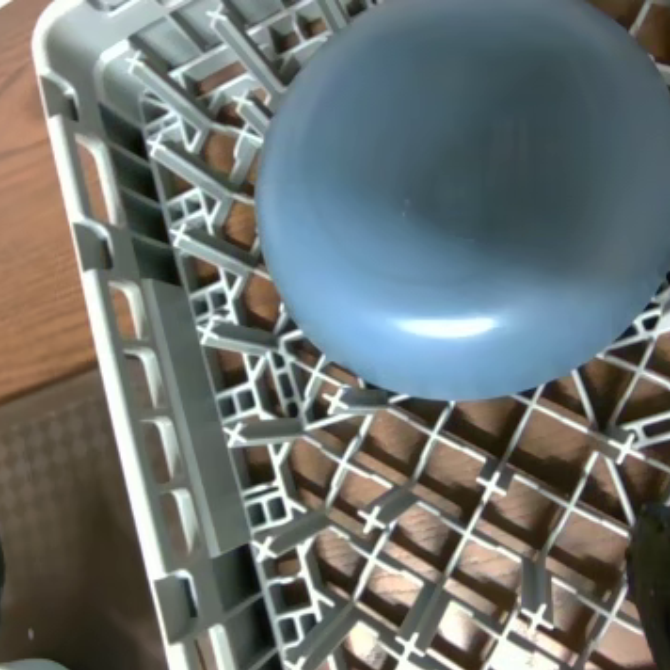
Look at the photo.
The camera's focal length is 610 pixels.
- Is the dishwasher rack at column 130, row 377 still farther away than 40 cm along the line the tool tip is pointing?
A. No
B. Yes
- A. No
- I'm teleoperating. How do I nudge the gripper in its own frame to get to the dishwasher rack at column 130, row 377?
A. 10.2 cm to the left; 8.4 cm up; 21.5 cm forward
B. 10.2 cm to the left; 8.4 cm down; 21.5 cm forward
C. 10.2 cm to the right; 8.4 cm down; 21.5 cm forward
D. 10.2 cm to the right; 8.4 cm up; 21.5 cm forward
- B. 10.2 cm to the left; 8.4 cm down; 21.5 cm forward
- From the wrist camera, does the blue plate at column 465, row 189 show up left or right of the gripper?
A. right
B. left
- A. right
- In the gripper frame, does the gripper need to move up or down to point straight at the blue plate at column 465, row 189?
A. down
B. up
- B. up
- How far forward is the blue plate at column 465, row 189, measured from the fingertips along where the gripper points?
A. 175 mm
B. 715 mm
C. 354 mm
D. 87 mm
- A. 175 mm
